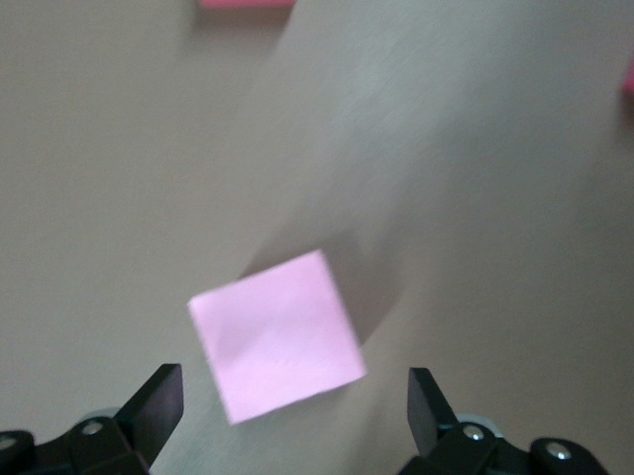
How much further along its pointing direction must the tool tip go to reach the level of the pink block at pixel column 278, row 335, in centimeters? 0.9
